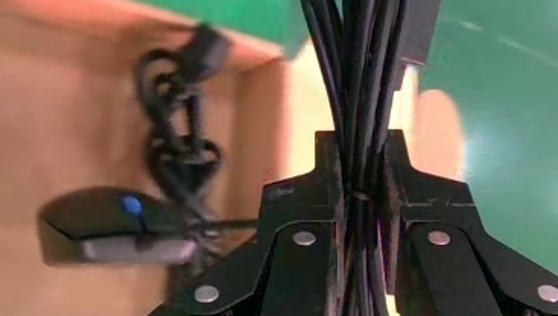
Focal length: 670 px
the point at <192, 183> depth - 36.3 cm.
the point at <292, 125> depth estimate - 37.7 cm.
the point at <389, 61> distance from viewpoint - 14.2 cm.
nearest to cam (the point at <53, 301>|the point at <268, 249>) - The point at <268, 249>.
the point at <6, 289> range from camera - 33.7 cm.
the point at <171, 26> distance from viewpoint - 36.4 cm.
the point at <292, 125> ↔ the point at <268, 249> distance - 26.4 cm.
